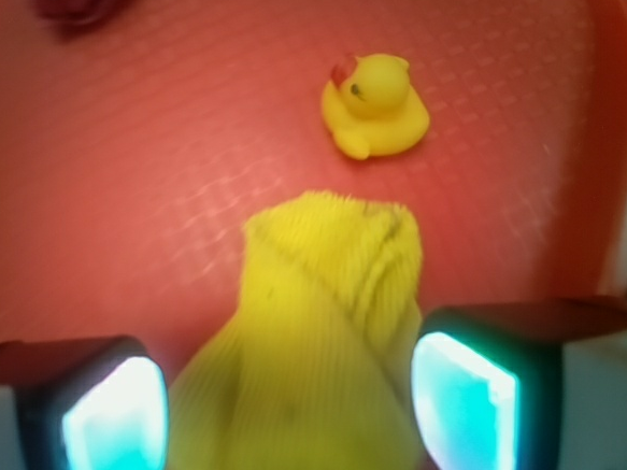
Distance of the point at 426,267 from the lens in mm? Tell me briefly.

About 120 millimeters.

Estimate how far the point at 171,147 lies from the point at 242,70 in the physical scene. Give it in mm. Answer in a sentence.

It comes to 38 millimeters.

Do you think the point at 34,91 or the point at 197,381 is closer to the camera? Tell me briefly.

Closer: the point at 197,381

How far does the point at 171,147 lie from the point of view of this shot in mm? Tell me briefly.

About 123 millimeters.

